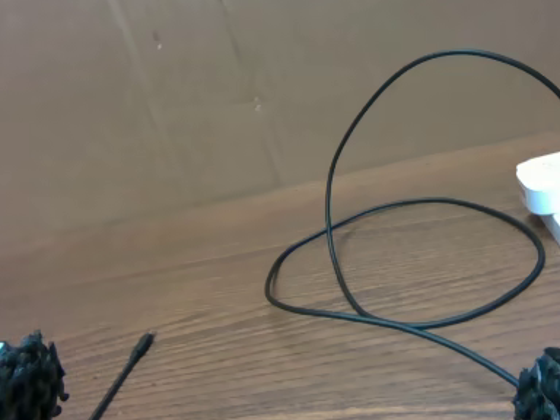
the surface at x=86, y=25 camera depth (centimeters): 61.3
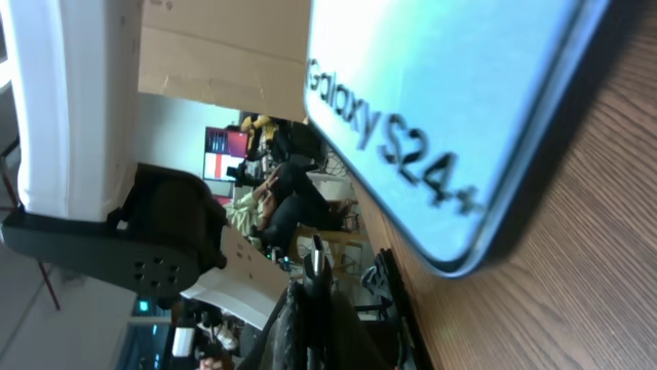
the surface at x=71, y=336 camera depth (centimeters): 335.0
